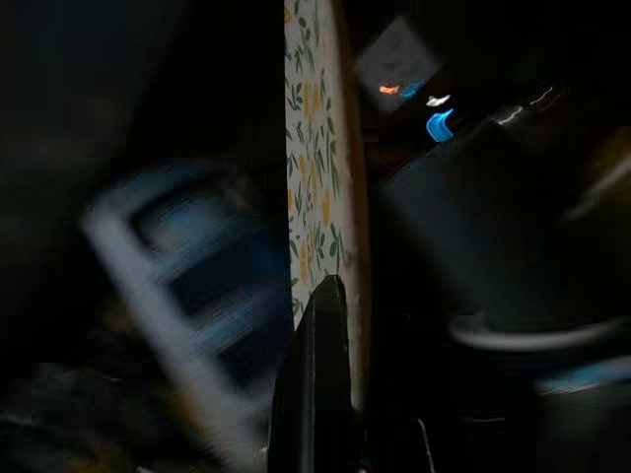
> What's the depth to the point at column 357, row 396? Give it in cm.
6.9cm or so.
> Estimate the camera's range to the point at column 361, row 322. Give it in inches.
Roughly 3.0in from the viewpoint.
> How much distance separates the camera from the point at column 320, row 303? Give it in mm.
Maybe 82mm.
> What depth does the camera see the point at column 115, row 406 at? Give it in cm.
The camera is 87.0cm from the point at column 115, row 406.
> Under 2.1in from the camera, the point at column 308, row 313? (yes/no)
No
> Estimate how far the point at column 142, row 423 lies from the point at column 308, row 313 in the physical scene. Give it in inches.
Roughly 38.0in in a straight line.
